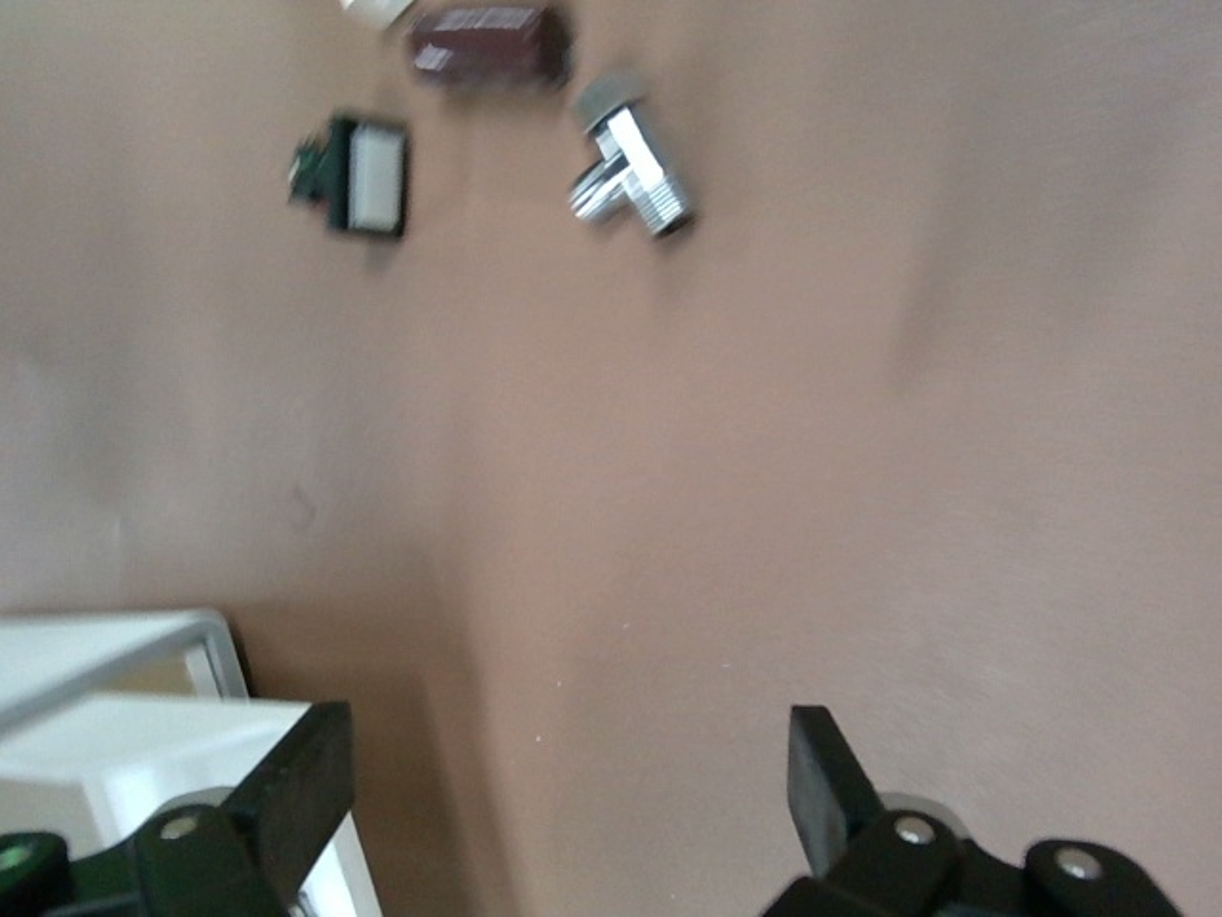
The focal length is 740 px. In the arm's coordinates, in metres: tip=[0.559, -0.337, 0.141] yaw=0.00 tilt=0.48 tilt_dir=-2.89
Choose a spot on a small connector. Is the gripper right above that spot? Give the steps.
Small connector: at (354, 172)
Spot straight below the gripper: (757, 554)
Gap right in the picture ~ -0.172 m
Gap up in the picture ~ 0.156 m
Picture right, in the arm's axes = (cos(yaw), sin(yaw)) = (cos(0.00), sin(0.00)) = (1.000, 0.000)
Picture up, in the arm's axes = (-sin(yaw), cos(yaw)) = (0.000, 1.000)
Move = gap right * picture right + gap up * picture up = -0.172 * (1.000, 0.000) + 0.156 * (0.000, 1.000) = (-0.172, 0.156) m
New position = tip + move = (0.559, -0.337) + (-0.172, 0.156) = (0.387, -0.181) m
Distance to move = sqrt((-0.172)**2 + 0.156**2) = 0.232 m
Lined up (within 0.02 m)? 0.232 >= 0.02, so no
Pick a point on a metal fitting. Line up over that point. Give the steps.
Metal fitting: at (631, 172)
Spot straight below the gripper: (757, 554)
Gap right in the picture ~ -0.044 m
Gap up in the picture ~ 0.144 m
Picture right, in the arm's axes = (cos(yaw), sin(yaw)) = (cos(0.00), sin(0.00)) = (1.000, 0.000)
Picture up, in the arm's axes = (-sin(yaw), cos(yaw)) = (0.000, 1.000)
Move = gap right * picture right + gap up * picture up = -0.044 * (1.000, 0.000) + 0.144 * (0.000, 1.000) = (-0.044, 0.144) m
New position = tip + move = (0.559, -0.337) + (-0.044, 0.144) = (0.515, -0.193) m
Distance to move = sqrt((-0.044)**2 + 0.144**2) = 0.151 m
Lined up already (within 0.02 m)? 0.151 >= 0.02, so no
